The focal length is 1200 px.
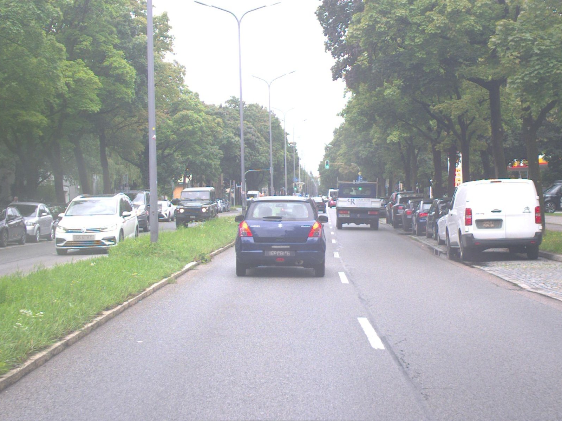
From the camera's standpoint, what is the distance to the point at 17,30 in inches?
1805

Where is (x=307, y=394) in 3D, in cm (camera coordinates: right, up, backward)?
(20, -140, -921)

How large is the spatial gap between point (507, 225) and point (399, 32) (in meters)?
10.9

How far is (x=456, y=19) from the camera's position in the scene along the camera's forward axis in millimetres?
34198

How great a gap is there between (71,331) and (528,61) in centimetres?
2441

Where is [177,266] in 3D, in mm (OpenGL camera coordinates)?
(-1896, -1025, -22097)

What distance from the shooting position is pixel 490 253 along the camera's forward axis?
29024 mm

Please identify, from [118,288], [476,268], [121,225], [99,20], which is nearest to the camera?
[118,288]

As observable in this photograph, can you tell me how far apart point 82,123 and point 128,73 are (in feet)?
12.3

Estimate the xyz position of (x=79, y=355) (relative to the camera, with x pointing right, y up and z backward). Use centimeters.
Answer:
(-188, -134, -1121)

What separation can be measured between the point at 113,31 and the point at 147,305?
147 ft

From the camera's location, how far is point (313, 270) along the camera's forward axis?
72.0 feet

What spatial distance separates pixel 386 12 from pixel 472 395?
2604cm

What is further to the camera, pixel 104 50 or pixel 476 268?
pixel 104 50

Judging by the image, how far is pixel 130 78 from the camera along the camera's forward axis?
203 ft

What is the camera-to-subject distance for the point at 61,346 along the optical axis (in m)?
11.2

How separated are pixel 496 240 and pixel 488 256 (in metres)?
0.97

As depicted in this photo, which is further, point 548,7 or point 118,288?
point 548,7

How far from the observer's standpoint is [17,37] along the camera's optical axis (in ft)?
128

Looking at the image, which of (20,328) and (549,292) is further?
(549,292)

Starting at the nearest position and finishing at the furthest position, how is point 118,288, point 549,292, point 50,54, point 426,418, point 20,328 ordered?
point 426,418 < point 20,328 < point 118,288 < point 549,292 < point 50,54

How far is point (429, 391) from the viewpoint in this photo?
935 cm

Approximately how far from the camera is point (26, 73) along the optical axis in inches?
1733
